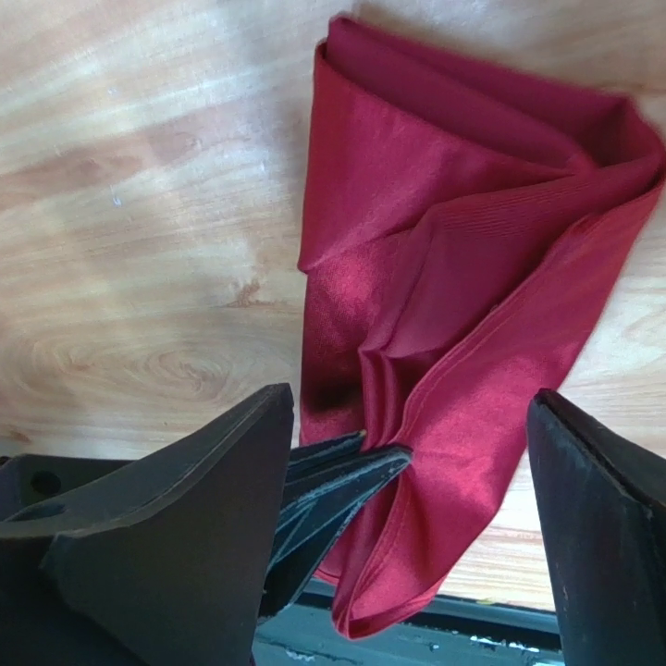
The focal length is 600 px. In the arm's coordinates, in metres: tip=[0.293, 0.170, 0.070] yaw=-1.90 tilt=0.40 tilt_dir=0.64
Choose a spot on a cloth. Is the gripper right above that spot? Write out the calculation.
Cloth: pixel (487, 169)
Spot straight below the gripper: (450, 312)
Offset right in the picture ≈ 0.007 m
Offset up in the picture ≈ 0.042 m
Picture right, in the arm's axes = (cos(yaw), sin(yaw)) = (cos(-1.90), sin(-1.90)) = (-0.323, -0.946)
Picture up, in the arm's axes = (-sin(yaw), cos(yaw)) = (0.946, -0.323)
Move = offset right × picture right + offset up × picture up = 0.007 × (-0.323, -0.946) + 0.042 × (0.946, -0.323) = (0.037, -0.020) m
Goal = tip + move = (0.293, 0.170) + (0.037, -0.020) = (0.330, 0.150) m
Length of the move = √(0.037² + (-0.020)²) = 0.042 m
Lined up (within 0.02 m)? 0.042 ≥ 0.02, so no
